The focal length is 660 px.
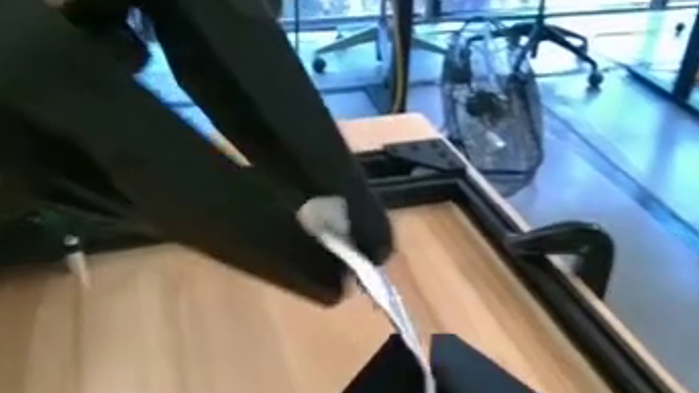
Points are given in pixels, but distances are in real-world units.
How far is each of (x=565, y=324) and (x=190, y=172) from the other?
39.6 cm

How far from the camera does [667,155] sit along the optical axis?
2598 millimetres

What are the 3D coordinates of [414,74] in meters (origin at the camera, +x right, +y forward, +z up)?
(0.291, 2.966, 0.538)

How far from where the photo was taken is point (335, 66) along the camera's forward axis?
10.463 feet

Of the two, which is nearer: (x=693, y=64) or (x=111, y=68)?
(x=111, y=68)

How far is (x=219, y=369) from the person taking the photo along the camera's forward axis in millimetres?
405

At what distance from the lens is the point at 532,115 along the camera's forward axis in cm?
230.4

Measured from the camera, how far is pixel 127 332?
0.431 meters

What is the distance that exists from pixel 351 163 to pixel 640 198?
2428 mm

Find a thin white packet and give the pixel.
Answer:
(382, 294)

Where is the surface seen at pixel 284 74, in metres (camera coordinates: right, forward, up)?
(-0.010, 0.101, 0.018)

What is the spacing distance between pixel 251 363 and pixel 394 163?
0.847ft

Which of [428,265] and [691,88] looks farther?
[691,88]

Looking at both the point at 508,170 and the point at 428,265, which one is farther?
the point at 508,170

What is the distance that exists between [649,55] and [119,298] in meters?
3.582

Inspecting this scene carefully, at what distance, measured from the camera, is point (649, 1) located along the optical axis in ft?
12.447

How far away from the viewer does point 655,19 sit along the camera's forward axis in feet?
12.705

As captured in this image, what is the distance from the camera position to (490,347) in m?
0.423
